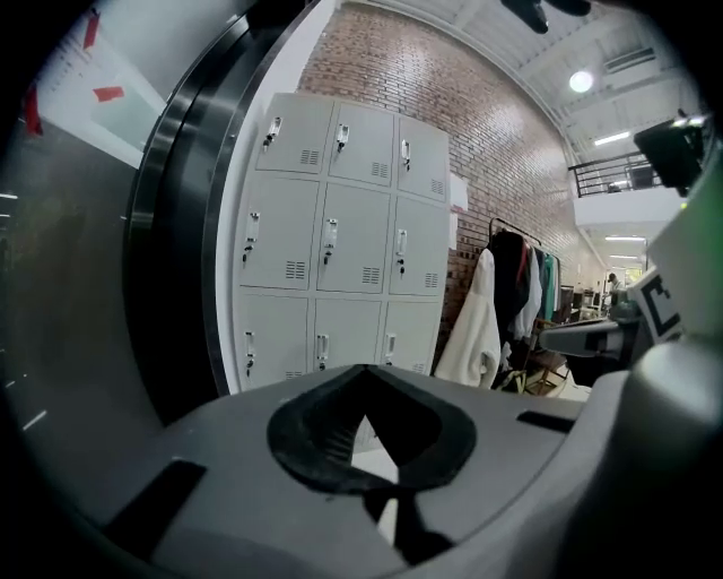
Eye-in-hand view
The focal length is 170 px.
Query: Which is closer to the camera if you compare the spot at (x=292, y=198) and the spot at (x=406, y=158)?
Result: The closer one is the spot at (x=292, y=198).
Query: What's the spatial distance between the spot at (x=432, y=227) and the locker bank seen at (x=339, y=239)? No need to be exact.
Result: Straight line: 42 centimeters.
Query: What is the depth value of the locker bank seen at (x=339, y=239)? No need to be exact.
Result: Estimated at 62 centimeters.
